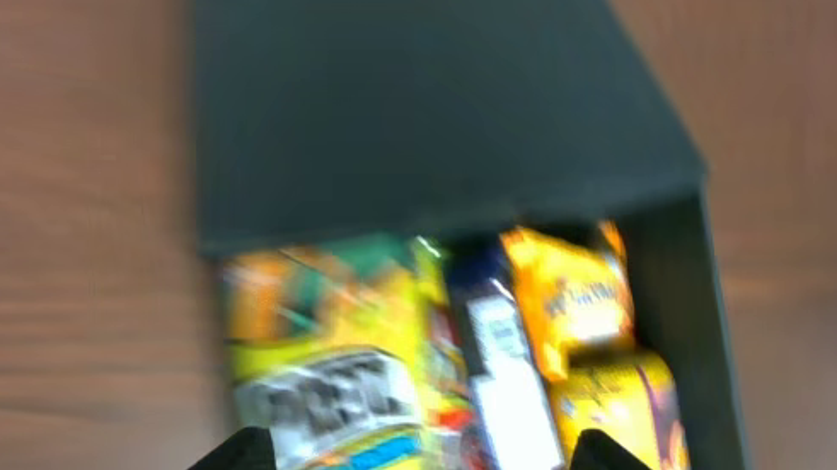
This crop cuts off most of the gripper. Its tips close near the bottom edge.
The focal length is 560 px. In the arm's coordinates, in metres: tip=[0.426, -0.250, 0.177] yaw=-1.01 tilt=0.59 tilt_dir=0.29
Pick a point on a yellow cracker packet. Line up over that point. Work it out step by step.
Yellow cracker packet: at (571, 288)
Spot straight below the gripper: (360, 385)
Gap right in the picture ≈ 0.093 m
Gap up in the picture ≈ 0.039 m
Picture right, in the arm's axes = (cos(yaw), sin(yaw)) = (cos(-1.01), sin(-1.01)) = (0.532, -0.847)
Picture up, in the arm's axes = (-sin(yaw), cos(yaw)) = (0.847, 0.532)
Move = gap right × picture right + gap up × picture up = 0.093 × (0.532, -0.847) + 0.039 × (0.847, 0.532) = (0.083, -0.058) m
Goal = tip + move = (0.426, -0.250) + (0.083, -0.058) = (0.509, -0.308) m
Distance to move = √(0.083² + (-0.058)²) = 0.101 m
Lined up to begin with (within 0.02 m)? 0.101 ≥ 0.02, so no
